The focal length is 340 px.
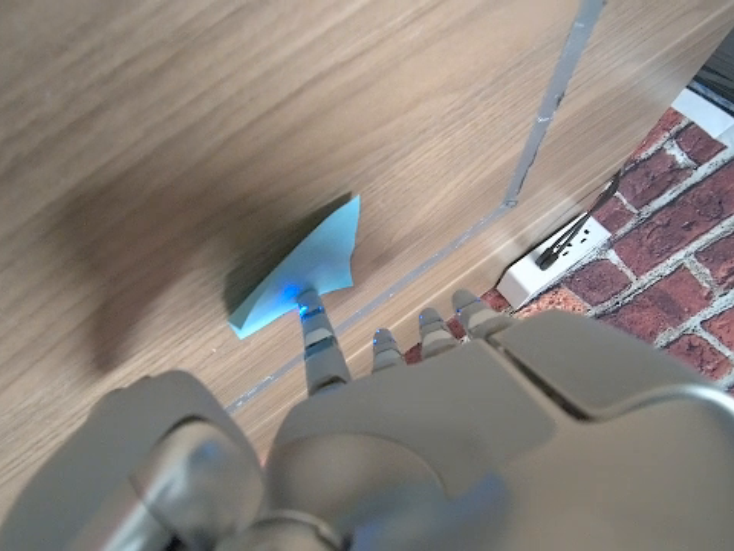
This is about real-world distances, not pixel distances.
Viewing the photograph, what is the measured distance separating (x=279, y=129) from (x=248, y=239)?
48 millimetres

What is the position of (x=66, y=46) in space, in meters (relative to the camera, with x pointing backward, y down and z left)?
(-0.068, -0.045, 0.064)

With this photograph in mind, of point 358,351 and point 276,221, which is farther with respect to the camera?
point 358,351

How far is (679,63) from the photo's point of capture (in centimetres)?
31.0

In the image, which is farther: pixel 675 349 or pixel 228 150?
pixel 675 349

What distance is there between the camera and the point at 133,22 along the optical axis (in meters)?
0.072

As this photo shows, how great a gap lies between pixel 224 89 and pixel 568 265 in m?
0.541

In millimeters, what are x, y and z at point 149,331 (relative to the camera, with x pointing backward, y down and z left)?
(-147, 24, 100)

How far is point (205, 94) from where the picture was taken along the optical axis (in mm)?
92

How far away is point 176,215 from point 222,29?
56 mm

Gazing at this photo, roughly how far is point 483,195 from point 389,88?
0.157m

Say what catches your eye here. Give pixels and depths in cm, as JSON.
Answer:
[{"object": "wooden counter", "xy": [86, 124], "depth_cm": 7.9}, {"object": "light-blue square sticky note", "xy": [300, 274], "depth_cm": 17.6}]

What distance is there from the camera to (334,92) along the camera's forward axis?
11.8 centimetres

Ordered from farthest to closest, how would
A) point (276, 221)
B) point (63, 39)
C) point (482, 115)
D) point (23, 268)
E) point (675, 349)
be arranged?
point (675, 349), point (482, 115), point (276, 221), point (23, 268), point (63, 39)

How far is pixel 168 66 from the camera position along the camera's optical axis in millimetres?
82

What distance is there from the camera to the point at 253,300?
6.78 inches

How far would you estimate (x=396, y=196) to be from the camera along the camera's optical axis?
193mm

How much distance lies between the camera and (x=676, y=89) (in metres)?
0.363
